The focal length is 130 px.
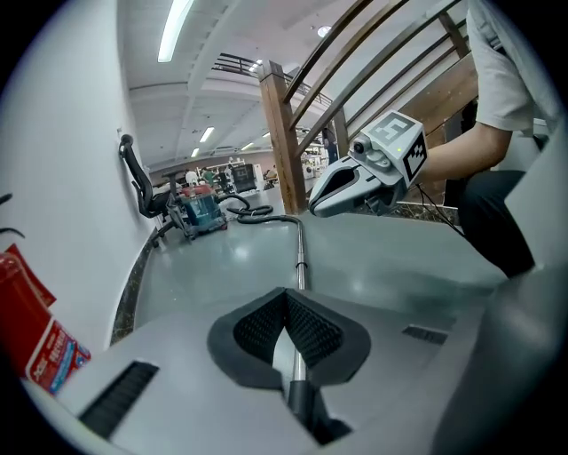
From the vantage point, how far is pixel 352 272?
448mm

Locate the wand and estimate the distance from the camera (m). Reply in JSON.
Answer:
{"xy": [299, 258], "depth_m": 0.581}

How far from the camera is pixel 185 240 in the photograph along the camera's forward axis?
44.01 inches

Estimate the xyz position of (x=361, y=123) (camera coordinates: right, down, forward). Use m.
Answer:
(1.186, -1.550, 1.599)

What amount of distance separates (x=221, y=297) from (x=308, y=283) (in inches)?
13.10

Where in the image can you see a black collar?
(299,397)

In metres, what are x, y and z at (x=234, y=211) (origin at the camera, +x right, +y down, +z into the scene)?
(-0.521, -0.135, 1.354)

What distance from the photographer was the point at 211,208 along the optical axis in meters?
1.14

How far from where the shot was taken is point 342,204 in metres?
0.17

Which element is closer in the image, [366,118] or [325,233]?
[325,233]

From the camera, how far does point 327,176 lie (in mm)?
211

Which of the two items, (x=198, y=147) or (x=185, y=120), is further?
(x=198, y=147)

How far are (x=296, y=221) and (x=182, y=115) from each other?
448.3 centimetres

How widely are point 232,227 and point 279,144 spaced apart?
0.82 meters

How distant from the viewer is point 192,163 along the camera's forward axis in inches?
205.67

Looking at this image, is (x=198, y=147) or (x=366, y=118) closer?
(x=366, y=118)

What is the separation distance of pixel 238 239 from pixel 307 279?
623mm

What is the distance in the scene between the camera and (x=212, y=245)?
2.963 feet

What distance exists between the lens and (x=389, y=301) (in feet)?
0.98
